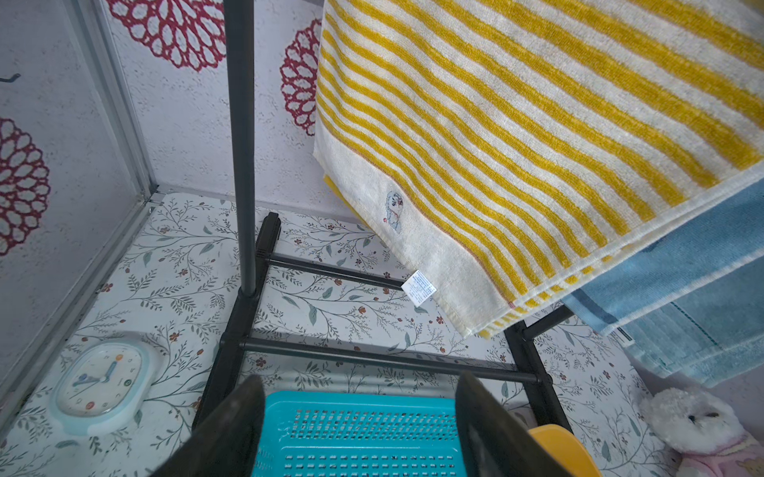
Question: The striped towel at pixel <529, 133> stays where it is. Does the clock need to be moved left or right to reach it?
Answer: right

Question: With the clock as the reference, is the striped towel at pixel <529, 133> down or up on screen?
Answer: up

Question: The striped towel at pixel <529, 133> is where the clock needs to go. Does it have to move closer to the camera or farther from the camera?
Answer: closer

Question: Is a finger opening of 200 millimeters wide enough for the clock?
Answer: yes

